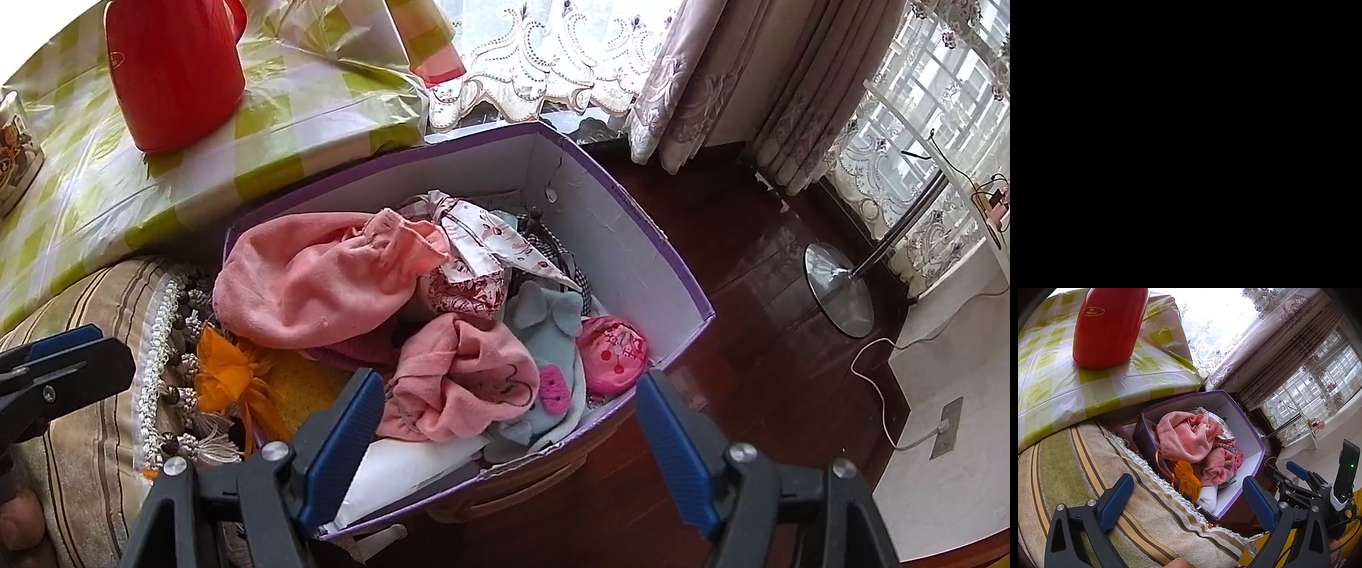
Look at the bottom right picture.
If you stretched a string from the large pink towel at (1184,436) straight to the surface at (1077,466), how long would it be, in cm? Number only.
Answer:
16.9
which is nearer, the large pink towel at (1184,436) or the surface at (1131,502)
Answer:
surface at (1131,502)
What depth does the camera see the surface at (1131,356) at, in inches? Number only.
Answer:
9.2
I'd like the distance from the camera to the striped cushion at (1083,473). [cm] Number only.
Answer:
7.9
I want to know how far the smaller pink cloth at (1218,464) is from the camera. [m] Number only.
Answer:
0.271
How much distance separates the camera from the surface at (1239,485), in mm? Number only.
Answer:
288
